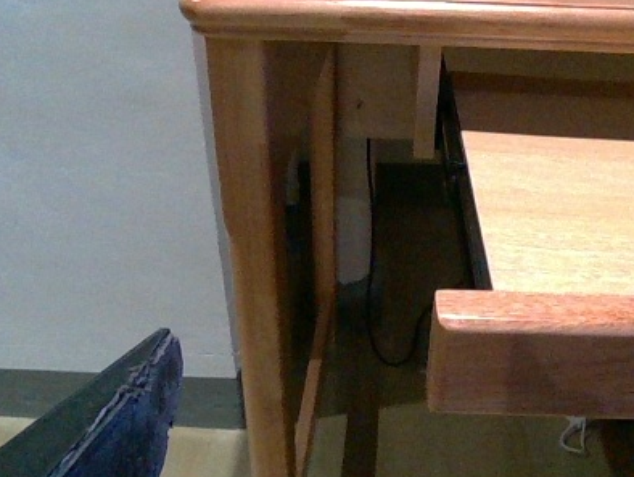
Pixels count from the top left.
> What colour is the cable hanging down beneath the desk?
The hanging cable is black.
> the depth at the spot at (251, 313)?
roughly 512 millimetres
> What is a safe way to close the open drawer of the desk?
Push its front panel gently inward.
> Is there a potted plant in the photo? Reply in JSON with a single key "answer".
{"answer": "no"}
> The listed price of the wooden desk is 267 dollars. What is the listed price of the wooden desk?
The wooden desk is listed at 267 dollars.
